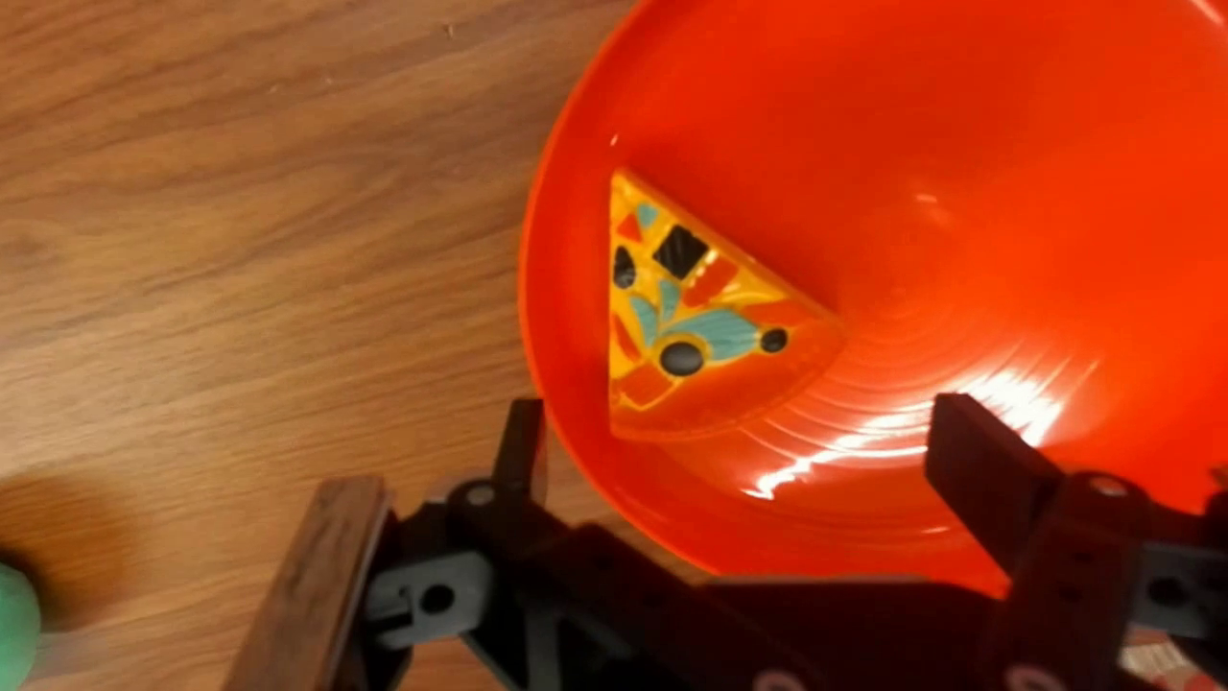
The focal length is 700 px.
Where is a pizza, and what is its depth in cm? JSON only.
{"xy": [686, 317], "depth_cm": 18.5}
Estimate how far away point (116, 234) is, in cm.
20.3
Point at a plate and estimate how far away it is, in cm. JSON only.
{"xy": [959, 193], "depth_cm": 17.7}
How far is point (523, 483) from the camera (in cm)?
12.2
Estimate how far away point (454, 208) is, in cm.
19.2
